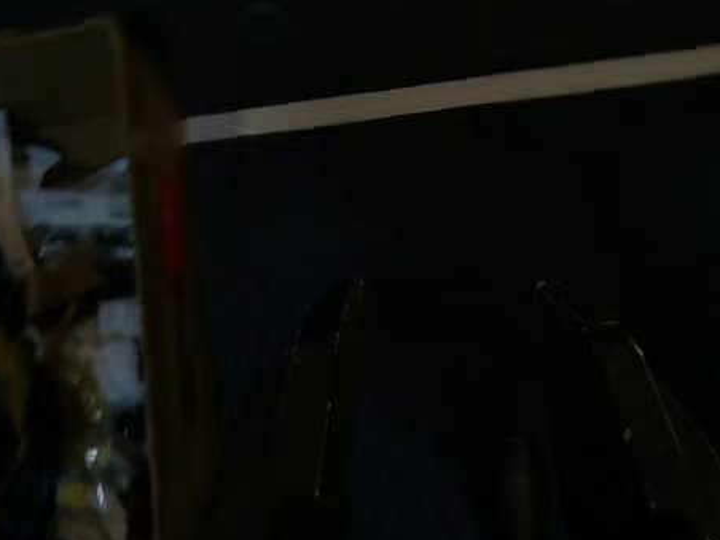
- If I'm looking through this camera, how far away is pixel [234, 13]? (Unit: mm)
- 720 mm
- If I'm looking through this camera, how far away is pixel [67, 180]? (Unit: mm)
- 652 mm
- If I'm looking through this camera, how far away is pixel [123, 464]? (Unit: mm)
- 582 mm
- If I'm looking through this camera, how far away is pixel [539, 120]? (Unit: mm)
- 689 mm
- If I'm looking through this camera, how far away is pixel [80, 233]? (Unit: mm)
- 607 mm
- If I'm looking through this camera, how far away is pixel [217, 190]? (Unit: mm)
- 693 mm
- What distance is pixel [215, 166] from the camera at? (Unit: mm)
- 697 mm
